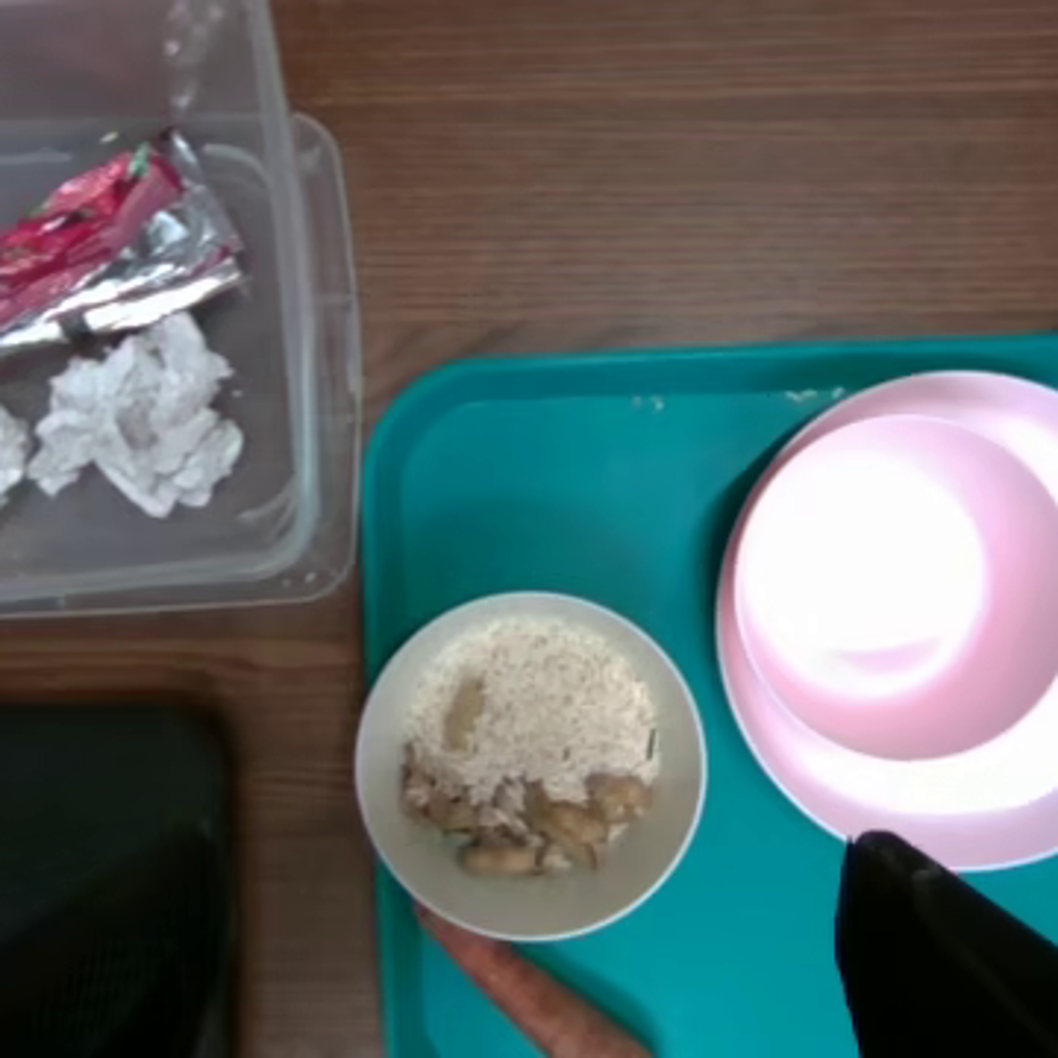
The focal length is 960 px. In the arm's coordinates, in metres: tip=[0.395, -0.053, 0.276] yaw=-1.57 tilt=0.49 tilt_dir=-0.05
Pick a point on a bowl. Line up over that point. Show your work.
Bowl: at (551, 906)
Going straight down, the gripper lands at: (515, 647)
Error right in the picture: about 0.013 m
Error up in the picture: about -0.090 m
Picture right, in the arm's axes = (cos(yaw), sin(yaw)) = (cos(-1.57), sin(-1.57)) = (0.001, -1.000)
Picture up, in the arm's axes = (-sin(yaw), cos(yaw)) = (1.000, 0.001)
Move = error right * picture right + error up * picture up = 0.013 * (0.001, -1.000) + (-0.090) * (1.000, 0.001) = (-0.090, -0.013) m
New position = tip + move = (0.395, -0.053) + (-0.090, -0.013) = (0.305, -0.066) m
Distance to move = sqrt((-0.090)^2 + (-0.013)^2) = 0.091 m
Lined up before the move (within 0.02 m)? 0.091 >= 0.02, so no
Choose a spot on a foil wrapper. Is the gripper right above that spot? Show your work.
Foil wrapper: at (119, 254)
Going straight down, the gripper lands at: (515, 647)
Error right in the picture: about -0.141 m
Error up in the picture: about 0.139 m
Picture right, in the arm's axes = (cos(yaw), sin(yaw)) = (cos(-1.57), sin(-1.57)) = (0.001, -1.000)
Picture up, in the arm's axes = (-sin(yaw), cos(yaw)) = (1.000, 0.001)
Move = error right * picture right + error up * picture up = -0.141 * (0.001, -1.000) + 0.139 * (1.000, 0.001) = (0.139, 0.141) m
New position = tip + move = (0.395, -0.053) + (0.139, 0.141) = (0.534, 0.088) m
Distance to move = sqrt(0.139^2 + 0.141^2) = 0.198 m
Lined up (within 0.02 m)? 0.198 >= 0.02, so no
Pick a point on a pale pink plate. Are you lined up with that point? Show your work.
Pale pink plate: at (994, 806)
Going straight down, the gripper lands at: (515, 647)
Error right in the picture: about 0.186 m
Error up in the picture: about -0.061 m
Picture right, in the arm's axes = (cos(yaw), sin(yaw)) = (cos(-1.57), sin(-1.57)) = (0.001, -1.000)
Picture up, in the arm's axes = (-sin(yaw), cos(yaw)) = (1.000, 0.001)
Move = error right * picture right + error up * picture up = 0.186 * (0.001, -1.000) + (-0.061) * (1.000, 0.001) = (-0.061, -0.186) m
New position = tip + move = (0.395, -0.053) + (-0.061, -0.186) = (0.334, -0.239) m
Distance to move = sqrt((-0.061)^2 + (-0.186)^2) = 0.196 m
Lined up (within 0.02 m)? 0.196 >= 0.02, so no
